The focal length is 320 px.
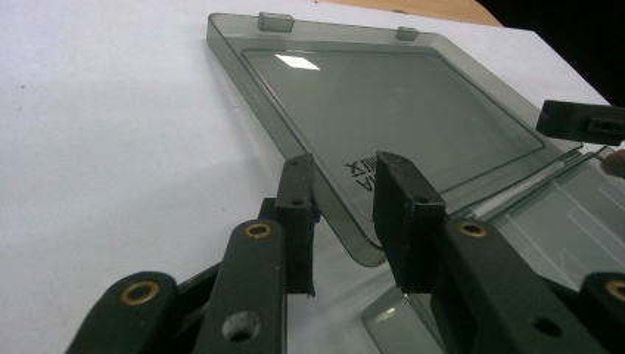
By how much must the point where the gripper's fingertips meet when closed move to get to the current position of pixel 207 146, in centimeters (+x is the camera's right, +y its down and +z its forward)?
(-5.1, -1.9, 1.2)

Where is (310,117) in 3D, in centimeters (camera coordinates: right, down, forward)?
(-0.1, -2.9, 15.6)

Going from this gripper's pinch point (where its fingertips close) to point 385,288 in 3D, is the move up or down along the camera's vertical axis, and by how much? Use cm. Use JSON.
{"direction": "down", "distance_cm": 3.5}

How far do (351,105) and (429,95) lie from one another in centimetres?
7.5

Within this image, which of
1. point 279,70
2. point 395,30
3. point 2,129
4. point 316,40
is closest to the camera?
point 2,129

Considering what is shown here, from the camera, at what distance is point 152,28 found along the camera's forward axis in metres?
0.15

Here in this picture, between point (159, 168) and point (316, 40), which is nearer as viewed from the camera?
point (159, 168)

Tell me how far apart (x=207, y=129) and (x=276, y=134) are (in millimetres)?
28

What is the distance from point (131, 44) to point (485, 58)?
0.31m

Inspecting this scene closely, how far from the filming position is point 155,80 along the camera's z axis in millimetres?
133

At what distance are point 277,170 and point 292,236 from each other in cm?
6.5

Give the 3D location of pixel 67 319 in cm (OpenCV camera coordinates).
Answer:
(-6.2, 3.6, 8.0)

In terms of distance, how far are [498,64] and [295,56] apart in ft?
0.80

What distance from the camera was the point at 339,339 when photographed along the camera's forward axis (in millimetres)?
105

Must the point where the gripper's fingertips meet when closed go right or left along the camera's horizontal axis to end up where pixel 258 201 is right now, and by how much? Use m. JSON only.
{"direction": "left", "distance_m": 0.030}

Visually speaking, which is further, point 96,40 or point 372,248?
point 96,40

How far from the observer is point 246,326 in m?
0.04

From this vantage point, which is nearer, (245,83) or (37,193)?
(37,193)

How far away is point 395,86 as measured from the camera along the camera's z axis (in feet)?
0.68

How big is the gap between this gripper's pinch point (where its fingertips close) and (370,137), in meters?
0.06

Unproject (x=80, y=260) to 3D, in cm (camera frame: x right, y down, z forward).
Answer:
(-6.5, 2.3, 8.8)

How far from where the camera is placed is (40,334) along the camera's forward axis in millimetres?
77

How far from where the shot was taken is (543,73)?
358mm

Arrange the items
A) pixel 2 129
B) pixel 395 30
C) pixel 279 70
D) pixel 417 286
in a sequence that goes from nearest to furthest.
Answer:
pixel 417 286 < pixel 2 129 < pixel 279 70 < pixel 395 30

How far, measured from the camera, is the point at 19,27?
0.395 ft

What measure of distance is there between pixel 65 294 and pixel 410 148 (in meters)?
0.16

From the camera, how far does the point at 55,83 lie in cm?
11.4
